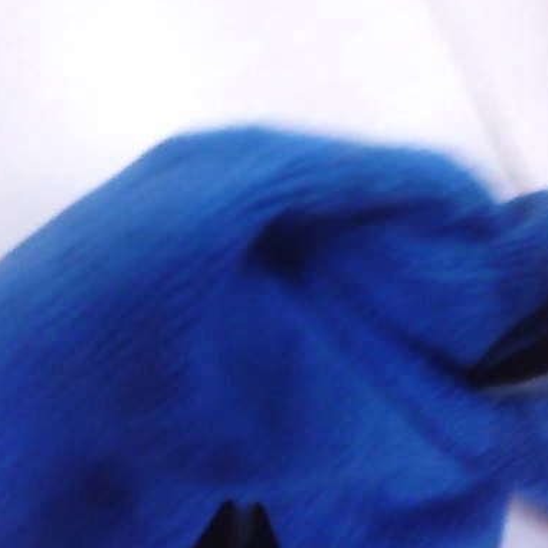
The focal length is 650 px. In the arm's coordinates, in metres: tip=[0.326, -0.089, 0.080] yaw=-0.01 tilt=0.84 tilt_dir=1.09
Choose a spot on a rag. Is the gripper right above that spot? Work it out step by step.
Rag: pixel (193, 378)
Going straight down, the gripper lands at: (164, 478)
Gap right in the image ≈ 0.003 m
Gap up in the image ≈ 0.019 m
Image right, in the arm's axes = (cos(yaw), sin(yaw)) = (cos(-0.01), sin(-0.01)) = (1.000, -0.010)
Image up, in the arm's axes = (-sin(yaw), cos(yaw)) = (0.010, 1.000)
Move = gap right * image right + gap up * image up = 0.003 * (1.000, -0.010) + 0.019 * (0.010, 1.000) = (0.003, 0.019) m
Target = tip + move = (0.326, -0.089) + (0.003, 0.019) = (0.329, -0.070) m
Distance to move = sqrt(0.003^2 + 0.019^2) = 0.019 m
Lined up (within 0.02 m)? 0.019 < 0.02, so yes
